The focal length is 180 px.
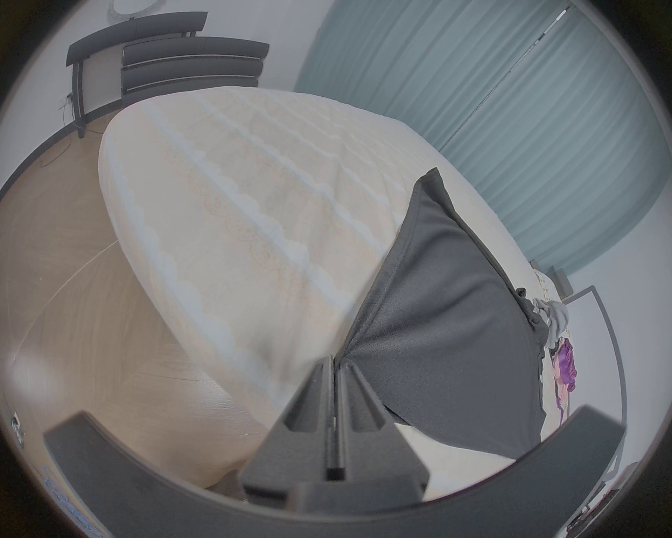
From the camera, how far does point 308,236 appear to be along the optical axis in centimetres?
14.5

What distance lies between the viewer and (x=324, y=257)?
0.475 feet

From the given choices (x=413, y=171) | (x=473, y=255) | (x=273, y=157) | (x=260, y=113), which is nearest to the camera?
(x=273, y=157)

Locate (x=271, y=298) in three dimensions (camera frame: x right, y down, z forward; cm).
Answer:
(-4.1, 1.9, 11.2)

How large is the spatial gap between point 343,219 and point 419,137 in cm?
116.8

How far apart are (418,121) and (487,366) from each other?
1.695m

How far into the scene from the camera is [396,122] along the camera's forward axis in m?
0.815

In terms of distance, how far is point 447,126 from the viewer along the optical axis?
3.370ft

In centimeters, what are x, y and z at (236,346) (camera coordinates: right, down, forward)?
(-5.8, 4.5, 9.3)

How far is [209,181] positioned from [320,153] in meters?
0.153

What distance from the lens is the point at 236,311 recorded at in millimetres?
100

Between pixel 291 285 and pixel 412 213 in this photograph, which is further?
pixel 412 213

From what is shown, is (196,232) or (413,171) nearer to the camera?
(196,232)

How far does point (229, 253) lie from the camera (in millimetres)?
111

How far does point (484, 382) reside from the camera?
14.3 centimetres

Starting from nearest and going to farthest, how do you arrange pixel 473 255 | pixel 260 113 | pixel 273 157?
pixel 273 157 < pixel 260 113 < pixel 473 255

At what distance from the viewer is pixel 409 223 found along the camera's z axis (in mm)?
213

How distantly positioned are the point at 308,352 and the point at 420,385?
89 millimetres

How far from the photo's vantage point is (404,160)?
15.33 inches

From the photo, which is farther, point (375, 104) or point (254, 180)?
point (375, 104)

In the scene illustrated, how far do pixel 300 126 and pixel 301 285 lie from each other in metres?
0.278

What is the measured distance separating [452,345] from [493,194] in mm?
1645

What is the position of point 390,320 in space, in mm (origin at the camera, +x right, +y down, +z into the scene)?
(41, 39, 131)
